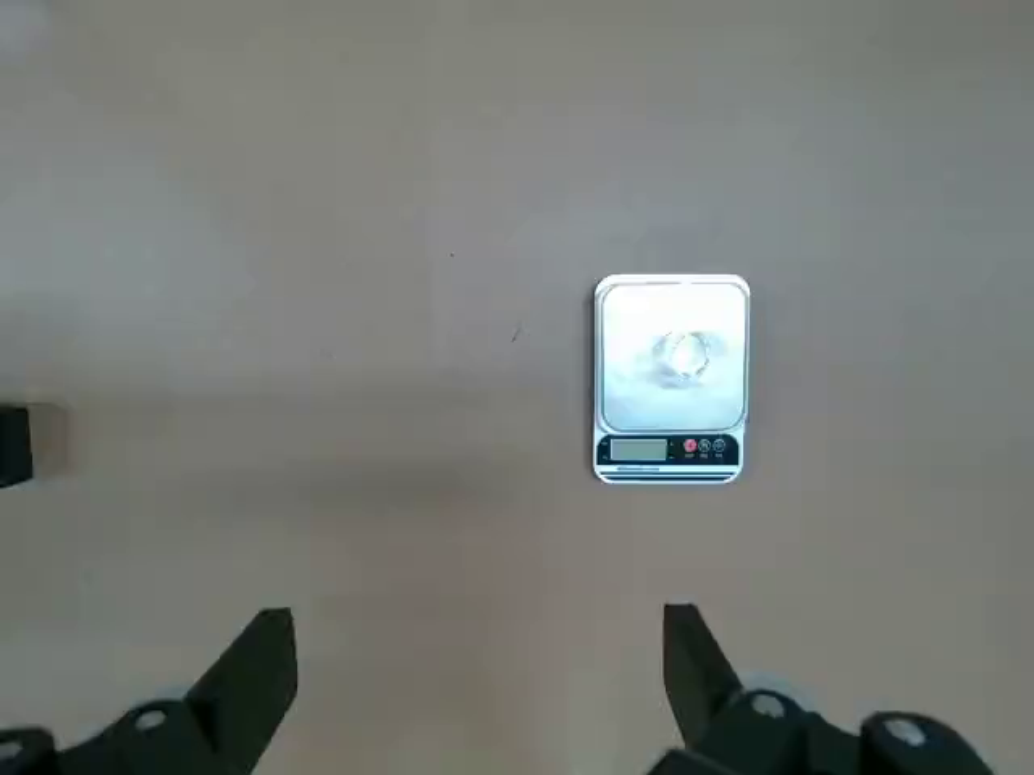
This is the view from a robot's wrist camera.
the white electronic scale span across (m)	0.15
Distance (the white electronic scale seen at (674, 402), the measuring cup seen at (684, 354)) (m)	0.05
